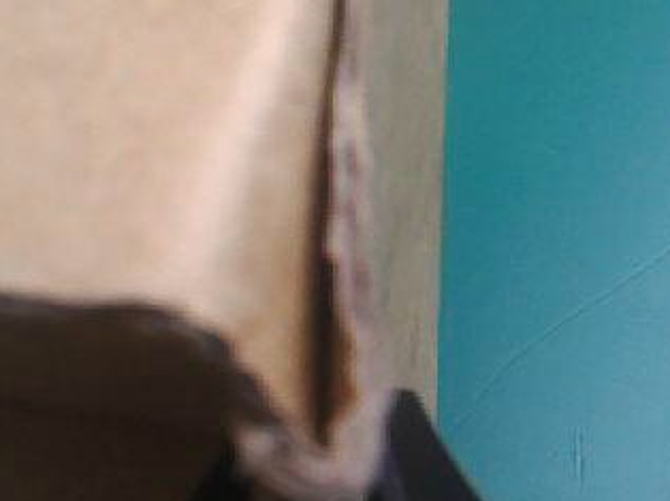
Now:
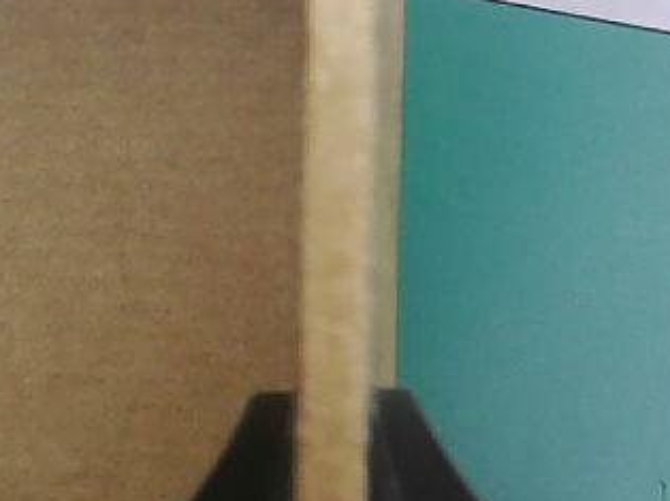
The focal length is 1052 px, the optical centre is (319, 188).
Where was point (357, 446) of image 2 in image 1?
moved
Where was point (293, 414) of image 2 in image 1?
on the gripper
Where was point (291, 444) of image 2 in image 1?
on the gripper
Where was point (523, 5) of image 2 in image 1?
out of view
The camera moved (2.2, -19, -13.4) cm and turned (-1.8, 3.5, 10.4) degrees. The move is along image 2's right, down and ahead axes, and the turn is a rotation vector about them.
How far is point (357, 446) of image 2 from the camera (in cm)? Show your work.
Match in image 1: it moved, so can't triangulate
Depth: about 8.5 cm
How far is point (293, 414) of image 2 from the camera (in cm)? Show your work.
Match in image 1: it moves with the camera, so can't triangulate
Depth: about 11.0 cm
